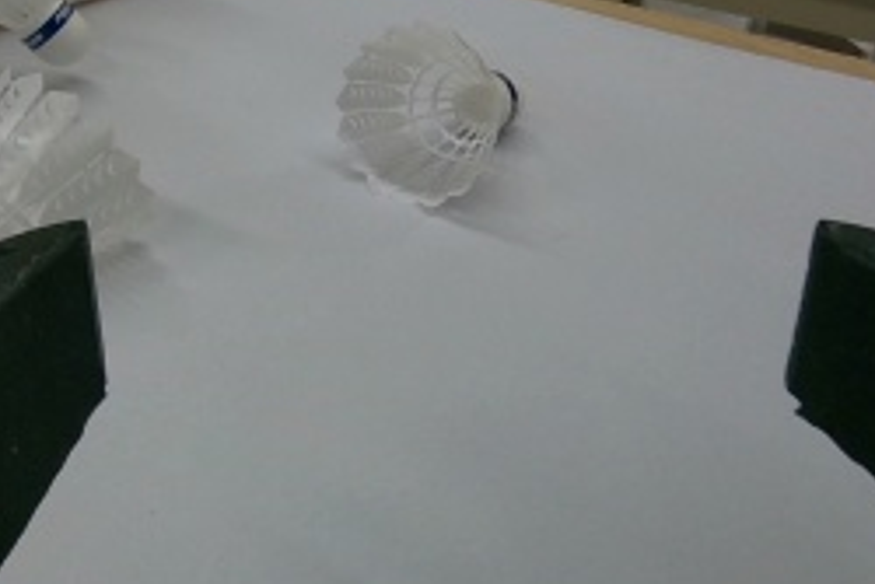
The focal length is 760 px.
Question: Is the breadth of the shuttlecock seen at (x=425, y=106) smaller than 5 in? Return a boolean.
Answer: True

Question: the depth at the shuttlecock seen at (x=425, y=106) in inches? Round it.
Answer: 11 in

